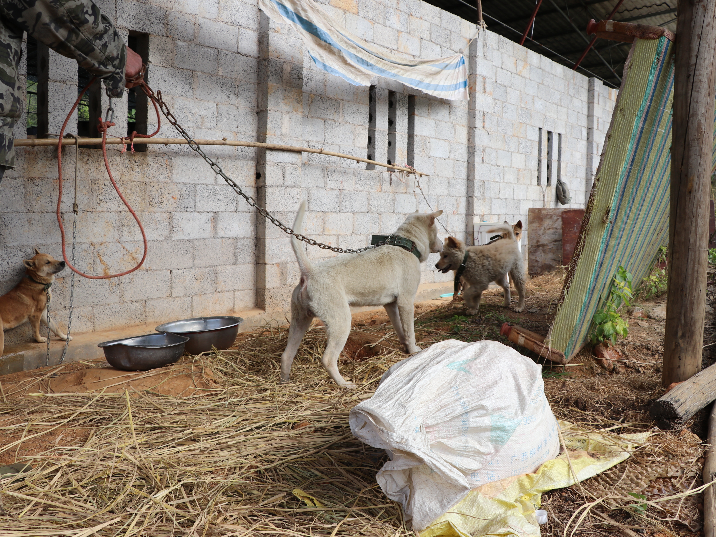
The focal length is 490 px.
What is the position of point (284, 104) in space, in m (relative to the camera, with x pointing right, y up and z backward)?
(-0.90, 2.02, -6.01)

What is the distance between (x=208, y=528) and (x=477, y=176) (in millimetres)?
7799

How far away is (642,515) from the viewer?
211 cm

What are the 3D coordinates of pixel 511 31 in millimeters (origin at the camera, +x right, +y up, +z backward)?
(4557, 7058, -14342)

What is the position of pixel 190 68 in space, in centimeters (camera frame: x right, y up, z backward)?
(-183, 218, -535)

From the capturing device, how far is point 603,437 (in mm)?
2694

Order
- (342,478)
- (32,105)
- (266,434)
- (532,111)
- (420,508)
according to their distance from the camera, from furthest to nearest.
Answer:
(32,105) → (532,111) → (266,434) → (342,478) → (420,508)

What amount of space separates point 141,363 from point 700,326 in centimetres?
413

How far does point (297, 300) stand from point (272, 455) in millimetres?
1492

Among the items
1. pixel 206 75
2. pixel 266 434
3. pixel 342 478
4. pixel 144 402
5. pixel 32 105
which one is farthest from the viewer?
pixel 32 105

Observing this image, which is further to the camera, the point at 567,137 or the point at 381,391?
the point at 567,137

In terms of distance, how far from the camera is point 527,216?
10198mm

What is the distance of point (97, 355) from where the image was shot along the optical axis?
4736mm

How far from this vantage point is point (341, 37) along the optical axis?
5775mm

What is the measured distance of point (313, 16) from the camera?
5.51m

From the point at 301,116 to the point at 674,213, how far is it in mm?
4486

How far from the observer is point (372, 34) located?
709 centimetres

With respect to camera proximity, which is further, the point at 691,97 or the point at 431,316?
the point at 431,316

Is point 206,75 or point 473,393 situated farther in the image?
point 206,75

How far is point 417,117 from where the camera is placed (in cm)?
777

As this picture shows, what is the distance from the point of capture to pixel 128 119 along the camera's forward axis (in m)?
7.03

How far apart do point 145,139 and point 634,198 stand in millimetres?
4337

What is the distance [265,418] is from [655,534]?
2.18 metres
